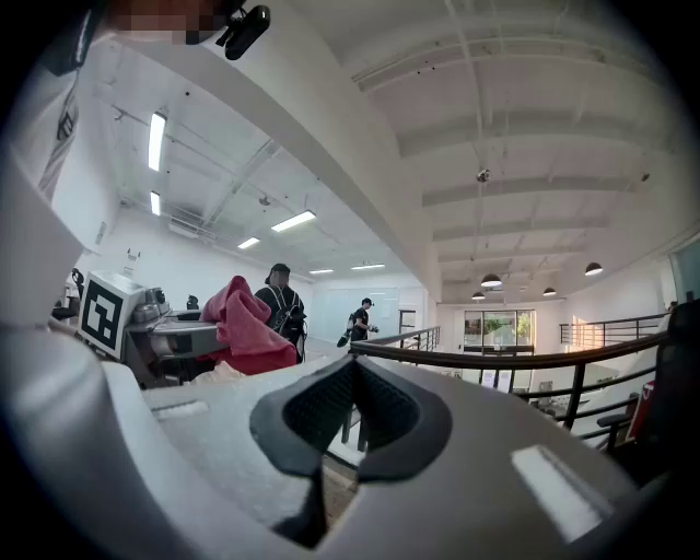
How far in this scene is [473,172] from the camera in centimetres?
227.5

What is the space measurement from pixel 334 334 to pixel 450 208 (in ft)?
19.06

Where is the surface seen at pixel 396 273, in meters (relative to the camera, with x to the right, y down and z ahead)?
(1.492, -0.057, 5.951)

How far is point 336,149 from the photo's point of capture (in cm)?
91.1

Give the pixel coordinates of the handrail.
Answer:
(514, 361)

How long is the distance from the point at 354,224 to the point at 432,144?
9.379ft

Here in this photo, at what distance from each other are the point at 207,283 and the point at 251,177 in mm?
3932

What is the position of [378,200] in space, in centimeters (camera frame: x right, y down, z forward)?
(21.0, -68.0, 141.7)

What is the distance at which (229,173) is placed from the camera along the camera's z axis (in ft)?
7.60

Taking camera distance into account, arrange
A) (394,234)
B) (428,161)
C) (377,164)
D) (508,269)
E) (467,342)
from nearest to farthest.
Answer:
(377,164)
(394,234)
(428,161)
(508,269)
(467,342)

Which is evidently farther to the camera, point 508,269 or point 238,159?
point 508,269

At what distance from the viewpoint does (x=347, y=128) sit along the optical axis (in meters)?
1.00

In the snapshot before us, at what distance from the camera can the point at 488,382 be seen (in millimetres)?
5497

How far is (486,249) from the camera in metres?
4.53

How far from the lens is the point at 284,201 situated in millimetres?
3510

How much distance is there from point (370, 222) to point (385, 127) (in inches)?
52.86

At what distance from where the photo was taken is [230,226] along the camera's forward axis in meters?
4.60

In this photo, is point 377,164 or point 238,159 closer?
point 377,164
